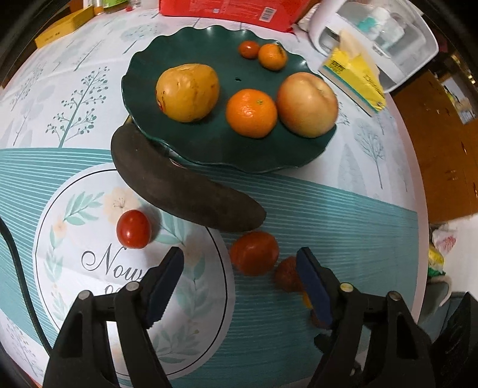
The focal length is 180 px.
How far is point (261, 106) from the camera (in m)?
0.135
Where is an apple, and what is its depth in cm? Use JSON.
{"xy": [307, 104], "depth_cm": 13.1}
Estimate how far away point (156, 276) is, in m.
0.079
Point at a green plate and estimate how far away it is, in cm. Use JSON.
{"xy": [179, 54], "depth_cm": 16.3}
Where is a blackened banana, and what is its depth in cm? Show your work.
Location: (179, 185)
Endpoints: (165, 212), (194, 169)
Span in pixels = √((194 - 165)² + (212 - 169)²) = 52 px
Physical span ≈ 3.5 cm
Distance from the camera = focal length · physical span / span in pixels = 180 · 3.5 / 52 = 12.1 cm
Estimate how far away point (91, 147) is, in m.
0.127
